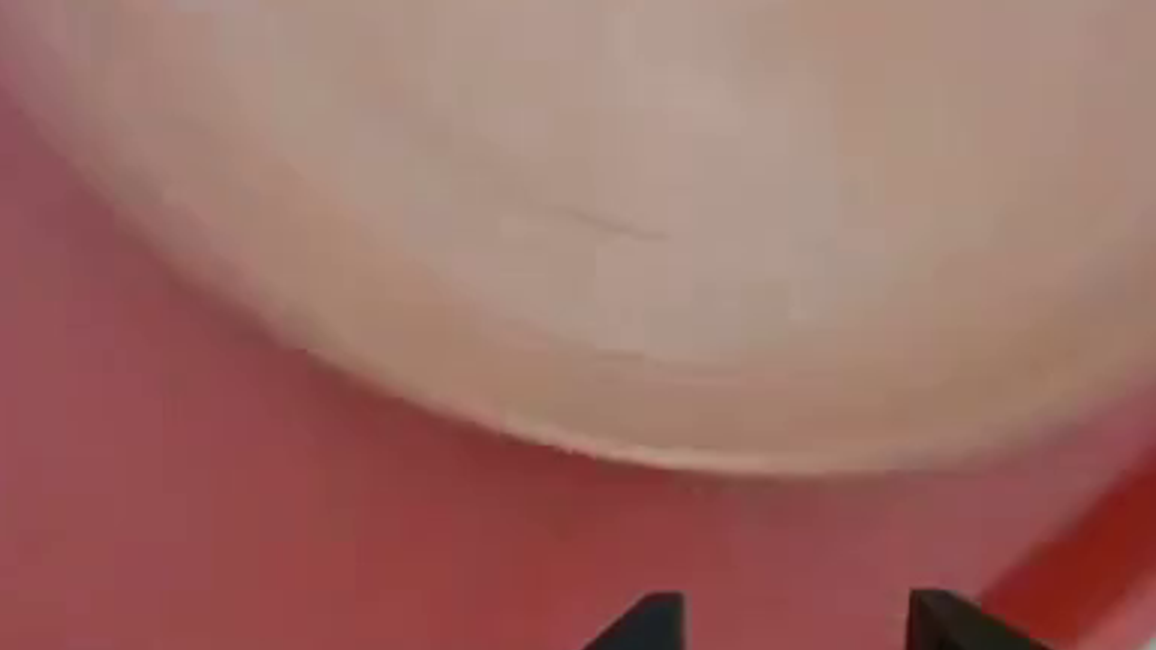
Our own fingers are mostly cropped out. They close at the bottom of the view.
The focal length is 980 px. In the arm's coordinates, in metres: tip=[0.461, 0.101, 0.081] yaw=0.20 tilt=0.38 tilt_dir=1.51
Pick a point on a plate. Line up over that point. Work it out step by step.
Plate: at (693, 188)
Spot straight below the gripper: (710, 564)
Gap right in the picture: about -0.003 m
Gap up in the picture: about 0.069 m
Picture right, in the arm's axes = (cos(yaw), sin(yaw)) = (cos(0.20), sin(0.20)) = (0.980, 0.199)
Picture up, in the arm's axes = (-sin(yaw), cos(yaw)) = (-0.199, 0.980)
Move = gap right * picture right + gap up * picture up = -0.003 * (0.980, 0.199) + 0.069 * (-0.199, 0.980) = (-0.017, 0.067) m
Goal = tip + move = (0.461, 0.101) + (-0.017, 0.067) = (0.444, 0.168) m
Length of the move = sqrt((-0.017)^2 + 0.067^2) = 0.069 m
Lined up before moving (within 0.02 m)? 0.069 >= 0.02, so no
